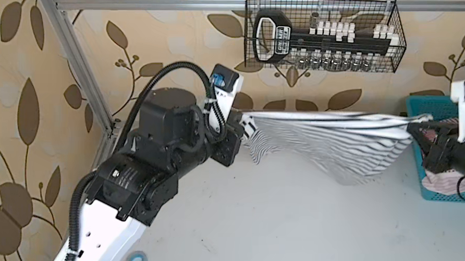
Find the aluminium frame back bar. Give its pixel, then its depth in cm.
(53, 2), 92.8 cm
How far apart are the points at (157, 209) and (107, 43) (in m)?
0.757
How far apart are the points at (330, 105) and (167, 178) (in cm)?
84.6
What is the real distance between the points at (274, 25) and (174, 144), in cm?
46.6
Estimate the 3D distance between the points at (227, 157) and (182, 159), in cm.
9.9
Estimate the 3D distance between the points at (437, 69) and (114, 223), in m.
1.007
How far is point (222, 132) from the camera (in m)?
0.534
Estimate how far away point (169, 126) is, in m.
0.443
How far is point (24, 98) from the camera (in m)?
0.850
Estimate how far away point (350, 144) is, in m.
0.729
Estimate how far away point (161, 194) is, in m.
0.450
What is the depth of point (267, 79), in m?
1.141
